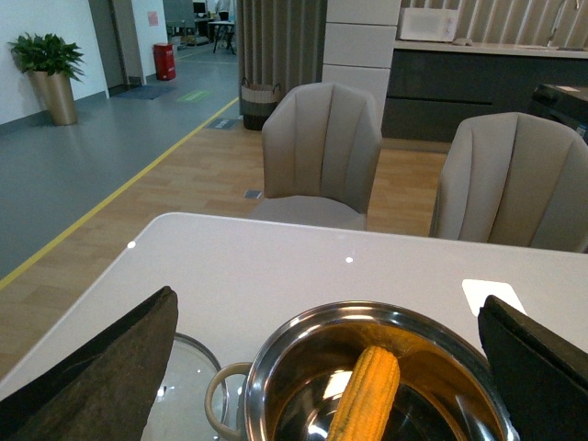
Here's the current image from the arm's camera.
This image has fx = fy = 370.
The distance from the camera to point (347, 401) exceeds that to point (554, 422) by 27.1 cm.
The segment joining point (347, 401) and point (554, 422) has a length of 29.9 cm.
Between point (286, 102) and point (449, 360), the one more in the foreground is point (449, 360).
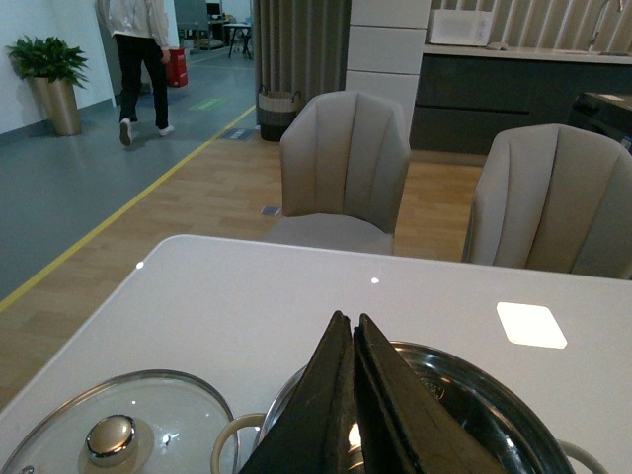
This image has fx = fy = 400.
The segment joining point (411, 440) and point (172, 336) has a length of 58.6 cm.
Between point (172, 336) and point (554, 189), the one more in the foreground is point (172, 336).
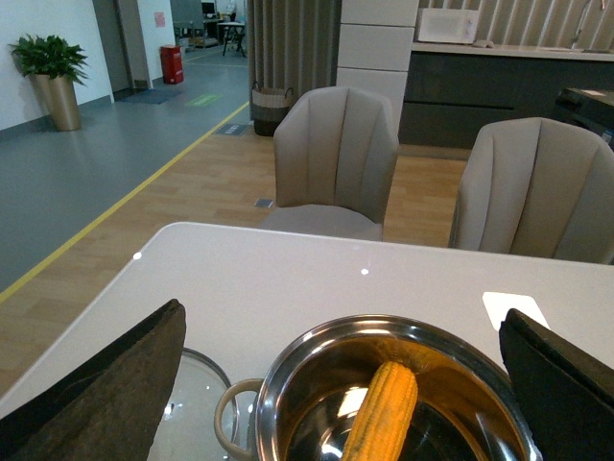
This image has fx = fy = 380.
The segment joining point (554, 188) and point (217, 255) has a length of 98.6 cm.
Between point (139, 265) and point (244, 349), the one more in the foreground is point (244, 349).
